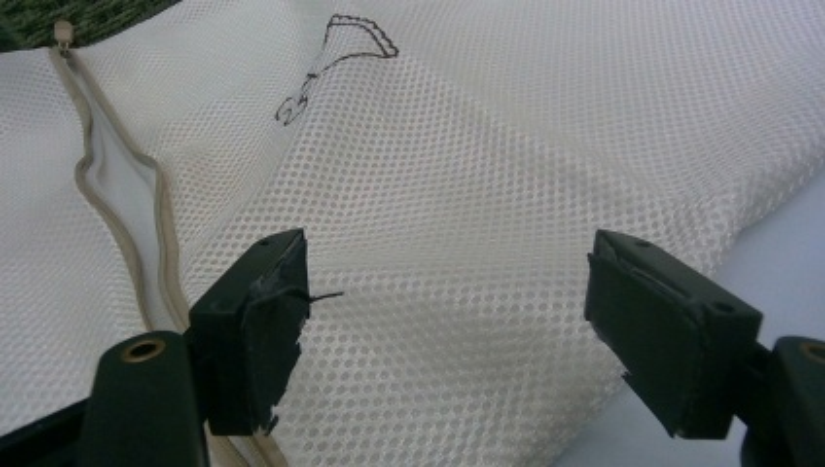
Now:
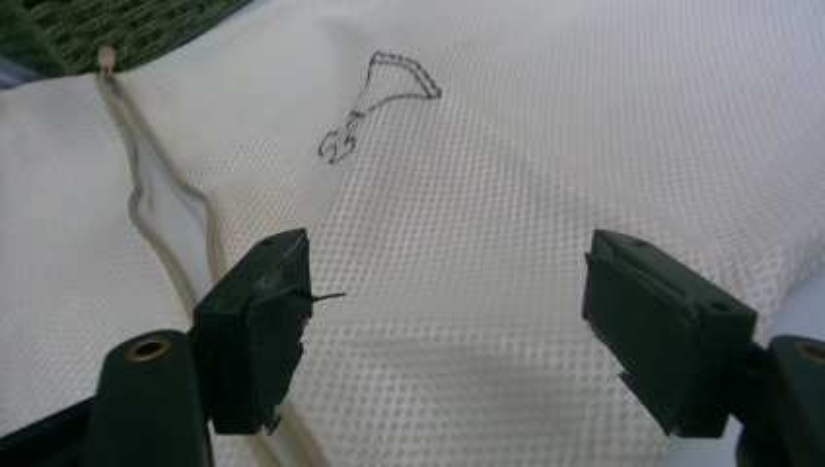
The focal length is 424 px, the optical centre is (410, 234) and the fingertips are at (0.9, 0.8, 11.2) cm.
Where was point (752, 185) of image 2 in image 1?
[711, 131]
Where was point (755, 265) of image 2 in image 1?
[708, 203]
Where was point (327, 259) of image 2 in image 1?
[275, 217]
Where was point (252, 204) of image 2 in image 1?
[204, 169]
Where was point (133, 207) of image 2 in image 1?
[81, 177]
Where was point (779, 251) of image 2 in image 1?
[731, 188]
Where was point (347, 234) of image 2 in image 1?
[296, 191]
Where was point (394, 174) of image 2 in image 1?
[346, 131]
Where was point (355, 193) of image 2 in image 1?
[304, 150]
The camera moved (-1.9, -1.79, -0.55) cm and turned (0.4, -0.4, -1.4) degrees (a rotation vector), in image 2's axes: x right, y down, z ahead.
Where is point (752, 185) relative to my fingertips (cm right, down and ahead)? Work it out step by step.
Match in image 1: (711, 131)
Lens distortion: small
Without the rotation = (711, 131) rotated by (-0.4, 0.4, 1.4) degrees = (717, 141)
Parallax in y = 141 - 185 = -44 px
Pixels from centre = 141 - 234 = -93 px
Depth = (focal length × move down - pixels from centre × move ahead) / parallax = (424 × (-1.79) - (-93) × (-0.55)) / (-44) = (-758.96 - 51.15) / (-44) = -810.11 / (-44) = 18.4 cm
Right of the camera ≈ 15.0 cm
Down from the camera ≈ -2.1 cm
From the fingertips = (right, down, depth) - fingertips = (15.0, -2.1, 18.4) - (0.9, 0.8, 11.2) = (14.1, -2.9, 7.2) cm
Between the fingers? no
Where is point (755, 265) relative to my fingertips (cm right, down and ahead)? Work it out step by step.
Match in image 1: (708, 203)
Lens distortion: small
Without the rotation = (708, 203) rotated by (-0.4, 0.4, 1.4) degrees = (713, 213)
Parallax in y = 213 - 265 = -52 px
Pixels from centre = 213 - 234 = -21 px
Depth = (focal length × move down - pixels from centre × move ahead) / parallax = (424 × (-1.79) - (-21) × (-0.55)) / (-52) = (-758.96 - 11.55) / (-52) = -770.51 / (-52) = 14.8 cm
Right of the camera ≈ 12.2 cm
Down from the camera ≈ 1.1 cm
From the fingertips = (right, down, depth) - fingertips = (12.2, 1.1, 14.8) - (0.9, 0.8, 11.2) = (11.3, 0.3, 3.6) cm
Between the fingers? no
